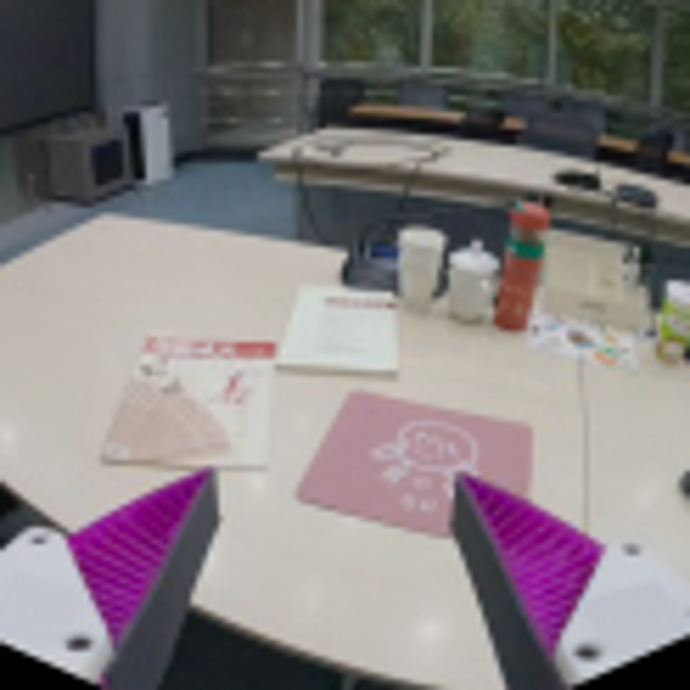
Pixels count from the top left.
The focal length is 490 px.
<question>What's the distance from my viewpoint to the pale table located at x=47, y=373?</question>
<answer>Maybe 694 mm.</answer>
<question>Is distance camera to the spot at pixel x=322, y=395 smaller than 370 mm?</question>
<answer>no</answer>
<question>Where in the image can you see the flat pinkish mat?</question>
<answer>x=417, y=457</answer>
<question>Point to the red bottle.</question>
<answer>x=524, y=266</answer>
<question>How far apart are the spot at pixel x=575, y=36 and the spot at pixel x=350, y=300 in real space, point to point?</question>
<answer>I get 5019 mm.</answer>
